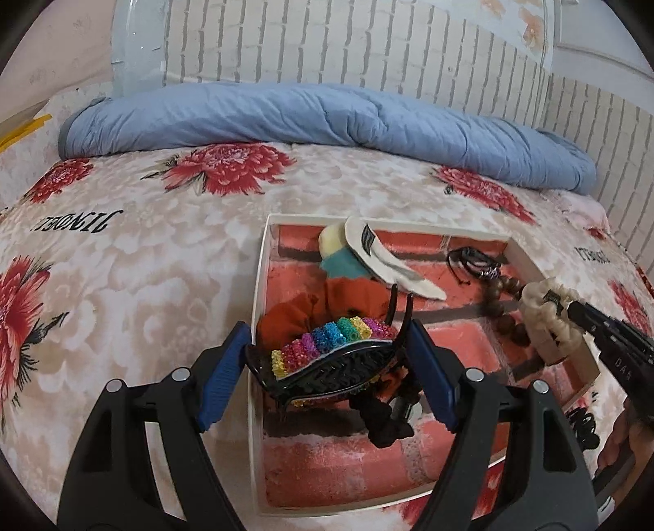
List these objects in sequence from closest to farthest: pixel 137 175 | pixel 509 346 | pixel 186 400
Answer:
pixel 186 400 → pixel 509 346 → pixel 137 175

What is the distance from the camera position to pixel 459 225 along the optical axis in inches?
13.78

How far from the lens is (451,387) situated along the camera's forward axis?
0.07 meters

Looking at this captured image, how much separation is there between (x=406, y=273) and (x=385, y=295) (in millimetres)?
76

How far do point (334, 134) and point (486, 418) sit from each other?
0.61m

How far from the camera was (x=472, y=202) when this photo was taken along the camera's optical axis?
0.42 meters

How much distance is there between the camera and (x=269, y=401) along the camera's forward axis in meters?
0.14

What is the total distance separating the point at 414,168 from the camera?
0.53 metres

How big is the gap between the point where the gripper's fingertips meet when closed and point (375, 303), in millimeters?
39

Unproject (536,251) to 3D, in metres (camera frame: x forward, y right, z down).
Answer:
(0.328, 0.366, -0.015)

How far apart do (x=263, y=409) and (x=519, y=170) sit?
86.8 centimetres

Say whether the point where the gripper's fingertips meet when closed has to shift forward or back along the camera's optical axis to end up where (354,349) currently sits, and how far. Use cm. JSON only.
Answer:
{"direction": "back", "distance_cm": 3.0}

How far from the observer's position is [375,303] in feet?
0.51

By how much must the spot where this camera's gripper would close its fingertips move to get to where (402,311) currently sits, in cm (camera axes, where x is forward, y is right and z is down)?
(7.0, 6.3, 0.8)

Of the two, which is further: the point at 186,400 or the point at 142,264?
the point at 142,264

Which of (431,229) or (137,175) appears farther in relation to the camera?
(137,175)

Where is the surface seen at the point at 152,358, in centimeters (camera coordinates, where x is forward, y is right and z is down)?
(14.1, -12.7, 7.2)

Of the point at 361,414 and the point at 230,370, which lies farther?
the point at 361,414

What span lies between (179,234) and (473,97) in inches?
48.67

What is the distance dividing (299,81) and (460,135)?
0.63m

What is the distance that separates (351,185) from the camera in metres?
0.40

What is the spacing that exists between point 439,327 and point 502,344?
0.243ft

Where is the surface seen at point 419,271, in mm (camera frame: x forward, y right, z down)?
(255, 98, 12)

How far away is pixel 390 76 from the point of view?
79.4 cm

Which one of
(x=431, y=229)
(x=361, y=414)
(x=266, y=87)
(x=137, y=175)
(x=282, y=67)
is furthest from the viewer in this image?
(x=282, y=67)

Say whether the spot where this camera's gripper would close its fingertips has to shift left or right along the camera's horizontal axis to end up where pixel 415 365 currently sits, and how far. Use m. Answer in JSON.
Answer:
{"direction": "right", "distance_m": 0.036}

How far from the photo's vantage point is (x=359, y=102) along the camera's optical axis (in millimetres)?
542
